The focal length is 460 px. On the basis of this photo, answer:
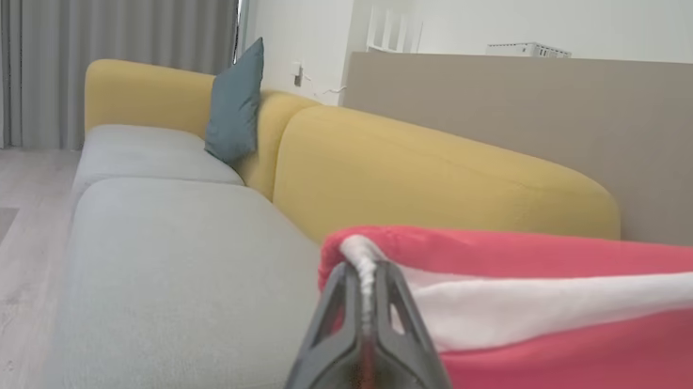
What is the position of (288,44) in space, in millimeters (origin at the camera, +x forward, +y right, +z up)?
(2602, -315, 813)

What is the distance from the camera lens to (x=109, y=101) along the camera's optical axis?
8.593ft

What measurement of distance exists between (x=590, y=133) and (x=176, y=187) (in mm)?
1136

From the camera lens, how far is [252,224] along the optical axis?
121.3cm

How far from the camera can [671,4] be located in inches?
41.62

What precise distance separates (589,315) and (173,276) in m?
0.801

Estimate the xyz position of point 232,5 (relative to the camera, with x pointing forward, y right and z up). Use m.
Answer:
(3.602, -0.850, 1.415)

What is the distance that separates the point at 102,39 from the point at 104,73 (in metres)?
0.875

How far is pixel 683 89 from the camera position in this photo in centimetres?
77.2

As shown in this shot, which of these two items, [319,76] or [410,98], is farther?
[319,76]

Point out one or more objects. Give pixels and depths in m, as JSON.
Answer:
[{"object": "teal cushion", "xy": [235, 102], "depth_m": 1.896}]

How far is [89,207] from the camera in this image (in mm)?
1219

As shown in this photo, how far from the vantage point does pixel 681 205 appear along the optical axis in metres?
0.758

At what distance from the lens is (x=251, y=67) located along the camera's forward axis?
1894mm

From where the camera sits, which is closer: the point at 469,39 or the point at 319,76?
the point at 469,39

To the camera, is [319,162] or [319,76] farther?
[319,76]

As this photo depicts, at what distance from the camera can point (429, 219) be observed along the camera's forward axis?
0.862 meters

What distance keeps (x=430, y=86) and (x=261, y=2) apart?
204.2 centimetres
